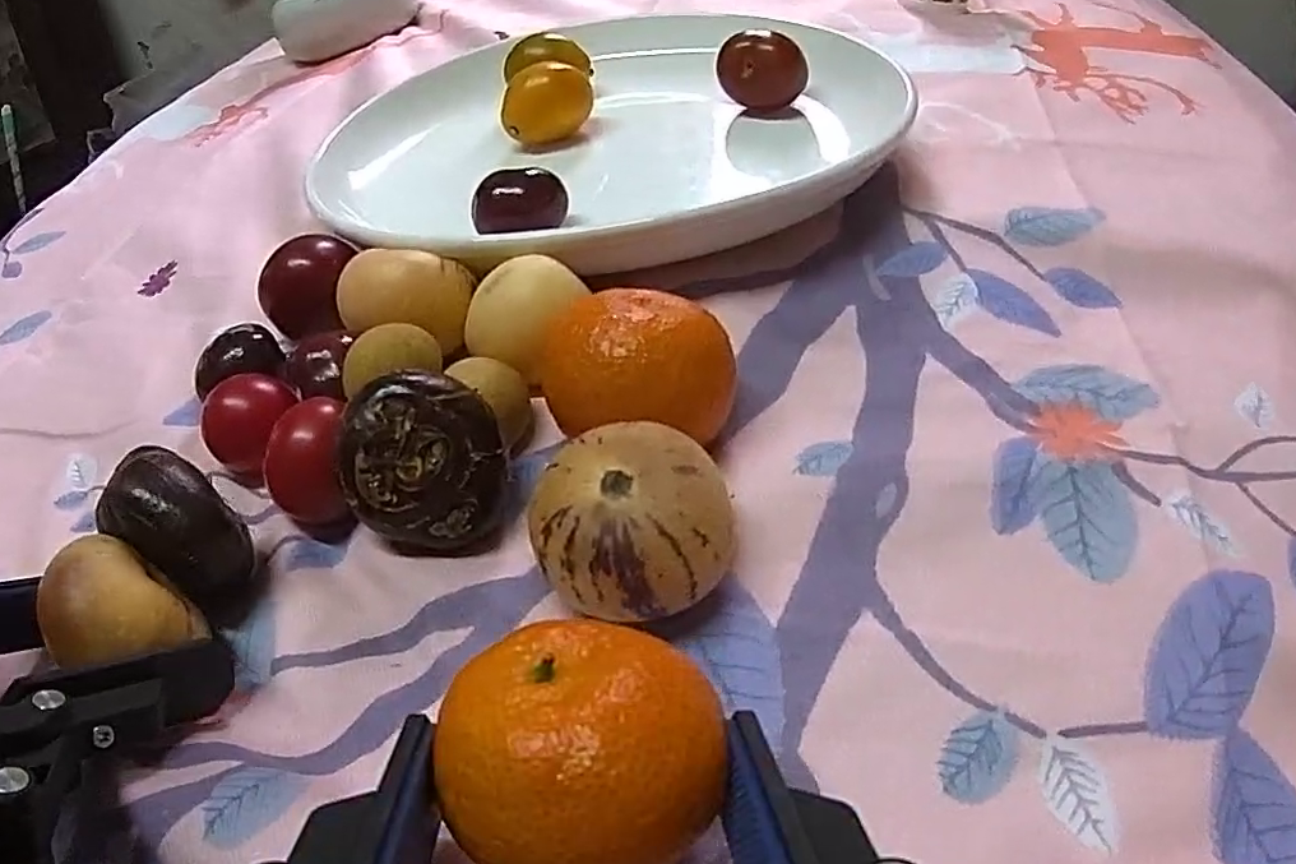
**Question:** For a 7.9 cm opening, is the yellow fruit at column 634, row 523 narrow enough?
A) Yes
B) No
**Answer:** A

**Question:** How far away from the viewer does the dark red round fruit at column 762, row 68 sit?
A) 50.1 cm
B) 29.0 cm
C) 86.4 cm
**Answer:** B

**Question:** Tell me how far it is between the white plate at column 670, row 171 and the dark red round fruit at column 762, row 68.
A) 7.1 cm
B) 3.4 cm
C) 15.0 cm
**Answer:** A

